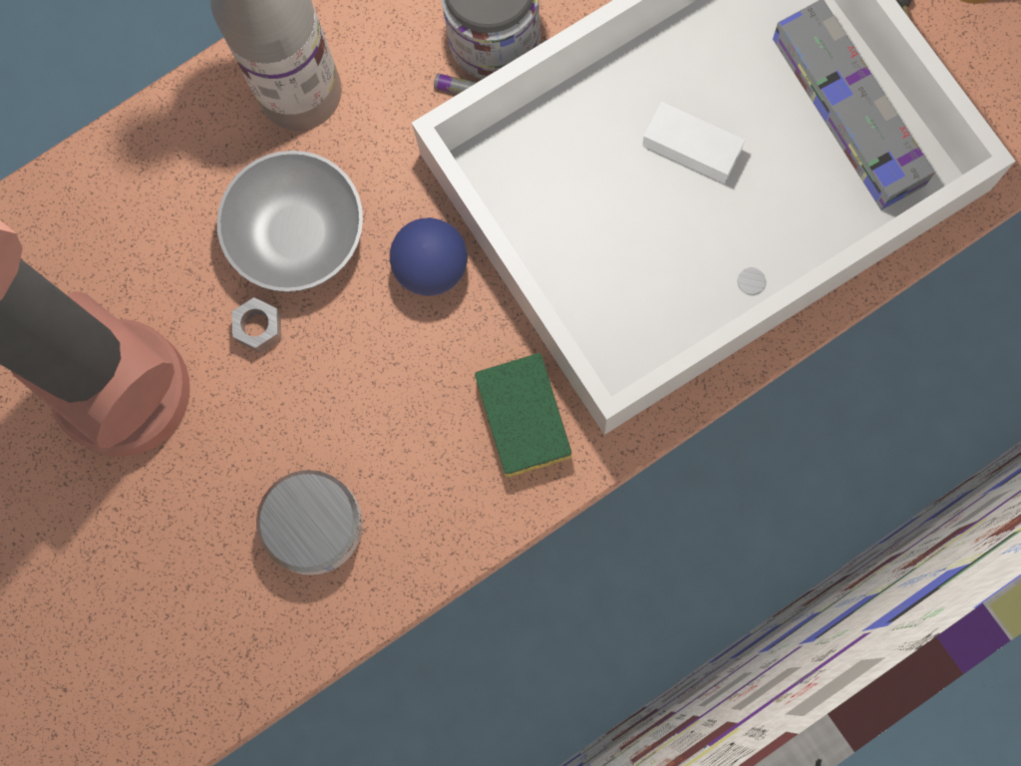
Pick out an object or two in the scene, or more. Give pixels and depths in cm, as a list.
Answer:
- nut (249, 312): 132.2 cm
- can (309, 522): 126.2 cm

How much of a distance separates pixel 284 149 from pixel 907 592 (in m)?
0.686

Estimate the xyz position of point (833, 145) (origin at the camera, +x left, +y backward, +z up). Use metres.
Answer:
(-0.283, -1.344, 0.209)

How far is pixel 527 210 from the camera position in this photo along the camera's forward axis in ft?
4.402

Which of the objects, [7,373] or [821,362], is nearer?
[7,373]

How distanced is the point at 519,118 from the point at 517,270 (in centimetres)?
17.6

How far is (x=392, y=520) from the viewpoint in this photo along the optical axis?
1.295 m

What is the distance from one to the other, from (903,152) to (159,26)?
132.1 centimetres

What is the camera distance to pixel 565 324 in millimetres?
1320

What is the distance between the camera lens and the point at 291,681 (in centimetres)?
127.2

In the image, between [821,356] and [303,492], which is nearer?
[303,492]

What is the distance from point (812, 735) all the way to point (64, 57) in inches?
73.89

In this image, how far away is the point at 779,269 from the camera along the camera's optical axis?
1.323m

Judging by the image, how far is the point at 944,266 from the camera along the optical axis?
2142mm

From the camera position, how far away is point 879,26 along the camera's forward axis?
1.315 metres

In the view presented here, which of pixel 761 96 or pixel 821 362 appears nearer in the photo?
pixel 761 96

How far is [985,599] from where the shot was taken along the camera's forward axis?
0.682 metres

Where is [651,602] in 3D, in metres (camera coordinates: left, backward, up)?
(-0.190, -2.064, -0.296)
